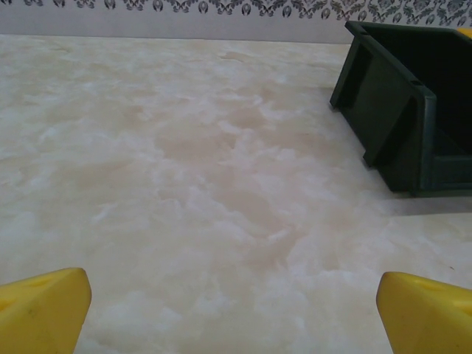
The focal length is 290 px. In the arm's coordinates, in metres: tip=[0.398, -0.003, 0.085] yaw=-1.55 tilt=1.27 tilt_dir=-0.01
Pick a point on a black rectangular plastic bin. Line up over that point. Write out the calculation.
Black rectangular plastic bin: pixel (402, 94)
Going straight down, the gripper lands at: (217, 353)
Gap right in the image ≈ 0.120 m
Gap up in the image ≈ 0.149 m
Image right, in the arm's axes = (cos(yaw), sin(yaw)) = (cos(-1.55), sin(-1.55)) = (0.021, -1.000)
Image up, in the arm's axes = (-sin(yaw), cos(yaw)) = (1.000, 0.021)
Move = gap right × image right + gap up × image up = 0.120 × (0.021, -1.000) + 0.149 × (1.000, 0.021) = (0.152, -0.117) m
New position = tip + move = (0.398, -0.003) + (0.152, -0.117) = (0.550, -0.120) m
Length of the move = √(0.152² + (-0.117)²) = 0.192 m
Lined up before the move (within 0.02 m)? 0.192 ≥ 0.02, so no
